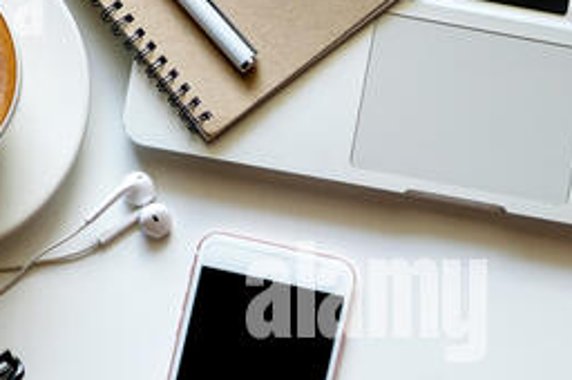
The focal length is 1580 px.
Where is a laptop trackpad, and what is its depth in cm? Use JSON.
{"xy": [472, 108], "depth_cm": 68.6}
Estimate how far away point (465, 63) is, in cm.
68.7
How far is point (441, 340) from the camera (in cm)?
70.7
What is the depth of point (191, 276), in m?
0.70
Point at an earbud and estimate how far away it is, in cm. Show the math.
Position in the image: (146, 222)
Endpoints: (97, 240), (173, 215)
Size in the image = √((173 - 97)² + (240 - 215)²) = 80 px
Real size ≈ 3.5 cm
Distance from the camera = focal length · real size / size in the image = 1580 · 3.5 / 80 = 69.1 cm
